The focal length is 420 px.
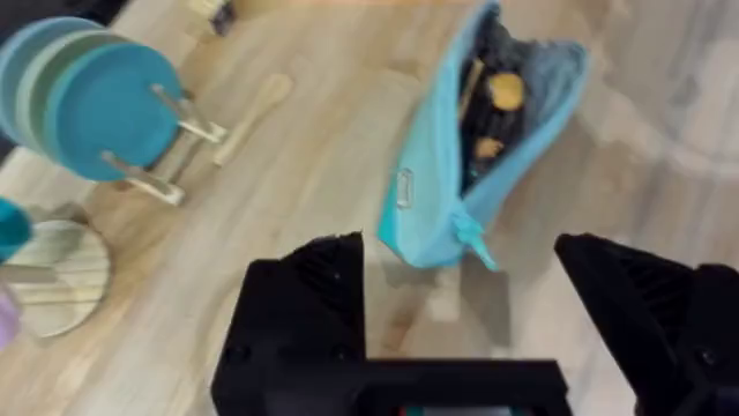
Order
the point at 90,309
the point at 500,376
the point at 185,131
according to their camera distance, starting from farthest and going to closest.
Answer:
the point at 185,131 > the point at 90,309 > the point at 500,376

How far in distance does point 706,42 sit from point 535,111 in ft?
0.77

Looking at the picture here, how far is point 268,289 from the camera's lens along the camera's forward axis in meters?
0.14

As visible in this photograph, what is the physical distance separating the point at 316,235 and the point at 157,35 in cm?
26.8

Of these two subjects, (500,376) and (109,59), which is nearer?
(500,376)

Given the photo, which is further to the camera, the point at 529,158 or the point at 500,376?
the point at 529,158

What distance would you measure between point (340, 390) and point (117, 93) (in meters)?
0.32

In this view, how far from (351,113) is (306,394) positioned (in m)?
0.34

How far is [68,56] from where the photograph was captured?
0.951 ft

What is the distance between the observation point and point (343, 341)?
0.12m

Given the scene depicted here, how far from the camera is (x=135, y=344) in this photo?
36.0cm

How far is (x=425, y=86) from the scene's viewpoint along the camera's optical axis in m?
0.42

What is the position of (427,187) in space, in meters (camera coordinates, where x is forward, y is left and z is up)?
(0.325, -0.048, 0.019)

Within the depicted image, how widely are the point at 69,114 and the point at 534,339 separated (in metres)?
0.41

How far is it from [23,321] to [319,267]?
0.34m

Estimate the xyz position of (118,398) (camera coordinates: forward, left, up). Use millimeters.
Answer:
(350, 207, -155)

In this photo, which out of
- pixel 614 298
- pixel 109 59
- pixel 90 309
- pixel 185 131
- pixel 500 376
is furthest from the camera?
pixel 185 131

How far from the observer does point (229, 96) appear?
416mm

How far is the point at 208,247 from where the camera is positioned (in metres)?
0.38

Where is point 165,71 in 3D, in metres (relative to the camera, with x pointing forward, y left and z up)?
(0.349, 0.167, 0.117)

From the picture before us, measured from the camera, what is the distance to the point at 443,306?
1.223 feet

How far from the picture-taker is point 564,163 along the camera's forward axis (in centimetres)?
40.7

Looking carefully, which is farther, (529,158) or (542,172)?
(542,172)
